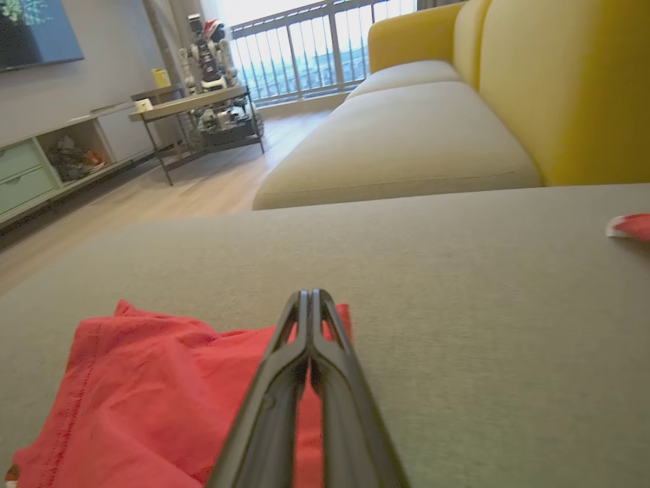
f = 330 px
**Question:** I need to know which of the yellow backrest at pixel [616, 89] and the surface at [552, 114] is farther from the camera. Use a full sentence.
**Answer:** For the yellow backrest at pixel [616, 89] versus the surface at [552, 114], the deeper object is the surface at [552, 114].

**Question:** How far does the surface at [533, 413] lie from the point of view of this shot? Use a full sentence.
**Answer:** The distance between the lens and the surface at [533, 413] is 17.9 centimeters.

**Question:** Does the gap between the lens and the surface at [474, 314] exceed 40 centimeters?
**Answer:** No

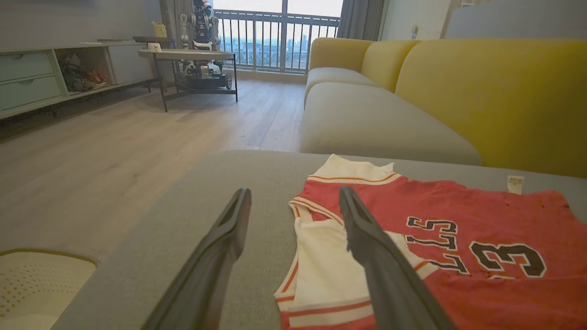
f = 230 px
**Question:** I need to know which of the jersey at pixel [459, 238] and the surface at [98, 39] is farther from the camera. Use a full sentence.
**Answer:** For the jersey at pixel [459, 238] versus the surface at [98, 39], the deeper object is the surface at [98, 39].

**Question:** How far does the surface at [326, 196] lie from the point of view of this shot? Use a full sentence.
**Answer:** The distance between the lens and the surface at [326, 196] is 33.9 centimeters.

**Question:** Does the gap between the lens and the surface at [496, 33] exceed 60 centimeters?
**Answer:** Yes

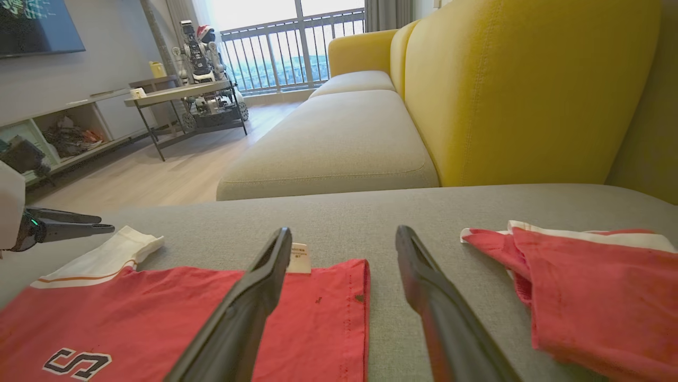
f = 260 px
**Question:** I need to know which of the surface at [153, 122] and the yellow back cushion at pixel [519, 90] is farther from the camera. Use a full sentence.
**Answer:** For the surface at [153, 122] versus the yellow back cushion at pixel [519, 90], the deeper object is the surface at [153, 122].

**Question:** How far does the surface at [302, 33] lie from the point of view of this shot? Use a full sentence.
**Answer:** The distance between the lens and the surface at [302, 33] is 350.9 centimeters.

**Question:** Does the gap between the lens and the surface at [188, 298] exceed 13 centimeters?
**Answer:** Yes

